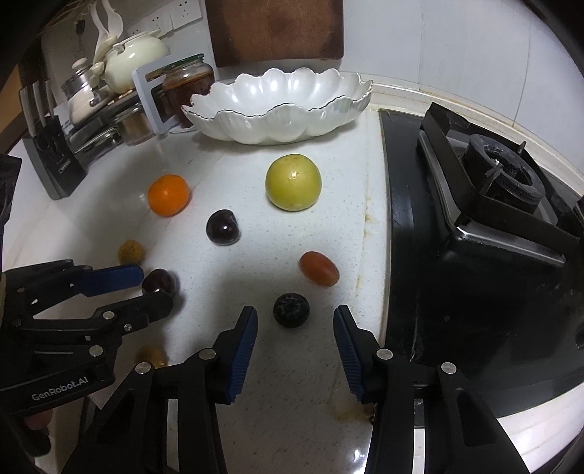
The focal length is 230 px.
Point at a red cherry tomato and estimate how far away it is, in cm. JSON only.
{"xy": [319, 269], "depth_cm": 14.6}
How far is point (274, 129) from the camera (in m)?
0.216
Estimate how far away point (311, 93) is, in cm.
34.8
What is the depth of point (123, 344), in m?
0.132
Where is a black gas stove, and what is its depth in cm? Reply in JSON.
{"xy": [485, 204], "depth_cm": 12.4}
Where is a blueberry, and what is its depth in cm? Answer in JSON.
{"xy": [291, 310], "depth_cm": 13.0}
